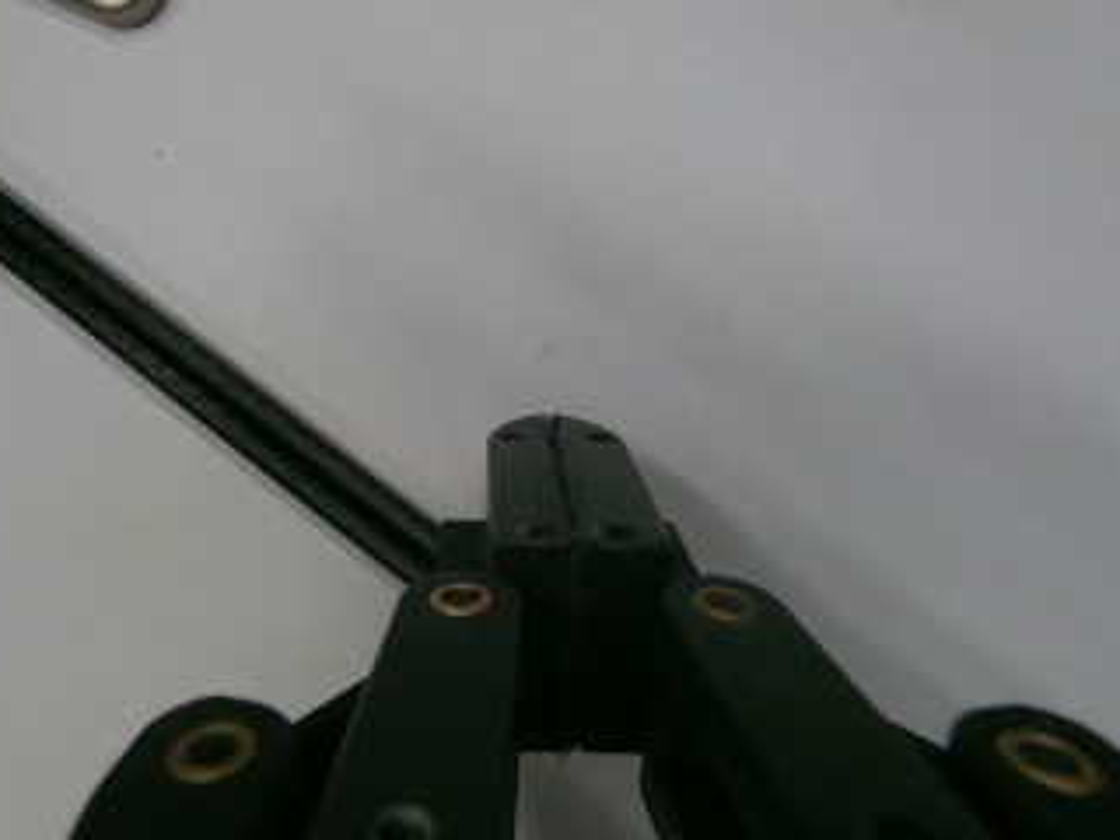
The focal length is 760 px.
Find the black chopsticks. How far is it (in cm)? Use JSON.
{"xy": [85, 295], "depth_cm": 12.9}
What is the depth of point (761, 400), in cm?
12.2
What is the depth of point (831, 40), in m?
0.143
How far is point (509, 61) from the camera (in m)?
0.140
